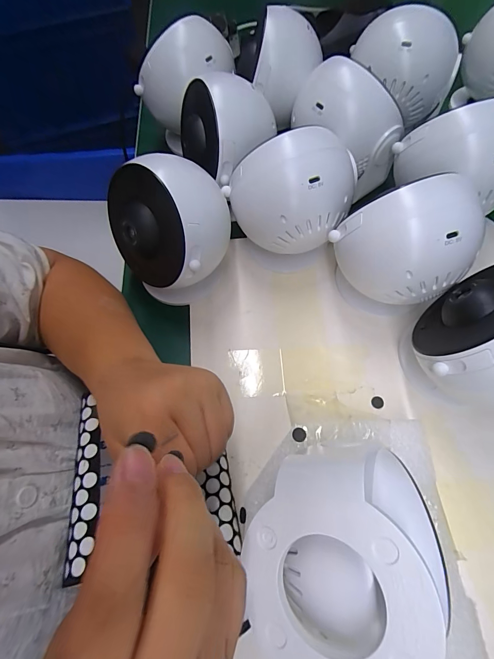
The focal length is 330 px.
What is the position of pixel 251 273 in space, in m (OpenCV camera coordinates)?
(0.005, -0.059, 0.350)

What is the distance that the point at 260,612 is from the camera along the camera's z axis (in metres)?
0.157

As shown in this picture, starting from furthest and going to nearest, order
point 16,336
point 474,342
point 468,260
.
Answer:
1. point 16,336
2. point 468,260
3. point 474,342

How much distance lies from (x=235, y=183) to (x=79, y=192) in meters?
0.645

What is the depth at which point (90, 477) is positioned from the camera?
0.229 metres

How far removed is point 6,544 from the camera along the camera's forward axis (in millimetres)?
203

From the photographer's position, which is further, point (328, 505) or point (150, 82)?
point (150, 82)

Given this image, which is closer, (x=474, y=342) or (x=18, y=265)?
(x=474, y=342)

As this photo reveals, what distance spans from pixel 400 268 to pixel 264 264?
148 millimetres

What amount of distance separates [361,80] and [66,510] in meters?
0.418

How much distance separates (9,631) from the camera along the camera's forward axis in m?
0.183

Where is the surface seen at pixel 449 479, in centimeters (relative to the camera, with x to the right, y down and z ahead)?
(16.2, 12.0, 26.6)

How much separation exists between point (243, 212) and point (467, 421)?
262 millimetres

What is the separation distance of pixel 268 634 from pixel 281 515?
0.052 metres

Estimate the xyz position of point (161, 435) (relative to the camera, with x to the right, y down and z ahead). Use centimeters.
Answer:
(-4.4, 5.4, 17.0)

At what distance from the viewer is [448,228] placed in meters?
0.222

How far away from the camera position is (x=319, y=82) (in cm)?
30.3

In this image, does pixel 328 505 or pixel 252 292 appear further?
pixel 252 292

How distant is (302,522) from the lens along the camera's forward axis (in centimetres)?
15.5

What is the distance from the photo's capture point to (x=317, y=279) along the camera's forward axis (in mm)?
341

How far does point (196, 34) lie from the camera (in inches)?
13.26

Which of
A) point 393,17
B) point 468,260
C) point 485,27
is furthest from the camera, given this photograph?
point 485,27

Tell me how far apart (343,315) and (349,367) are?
54mm
